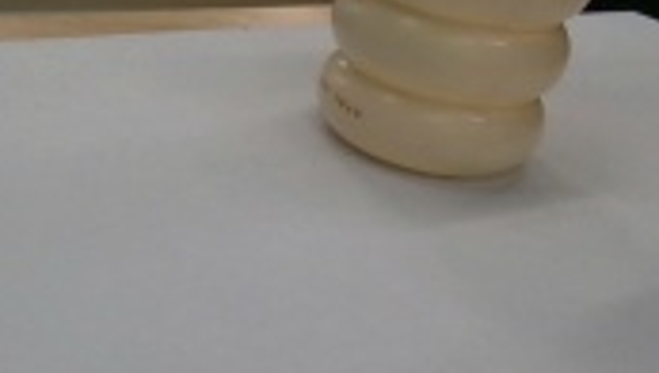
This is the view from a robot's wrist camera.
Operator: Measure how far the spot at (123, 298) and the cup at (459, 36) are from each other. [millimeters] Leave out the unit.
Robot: 169
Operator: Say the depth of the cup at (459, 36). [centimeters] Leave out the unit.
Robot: 33.3
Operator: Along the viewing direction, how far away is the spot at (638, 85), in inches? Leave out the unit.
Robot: 21.4
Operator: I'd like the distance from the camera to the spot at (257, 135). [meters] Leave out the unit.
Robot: 0.370
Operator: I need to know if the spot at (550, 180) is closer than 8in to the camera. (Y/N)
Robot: N
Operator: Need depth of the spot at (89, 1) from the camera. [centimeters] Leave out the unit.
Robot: 161.9
